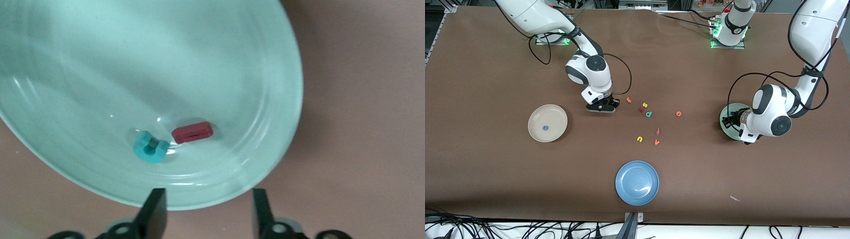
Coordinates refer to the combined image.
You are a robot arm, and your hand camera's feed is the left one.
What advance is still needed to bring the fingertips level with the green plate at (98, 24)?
0.8in
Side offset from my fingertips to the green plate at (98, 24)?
left 2.7in
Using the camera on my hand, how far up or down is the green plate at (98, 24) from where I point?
up 4.1in
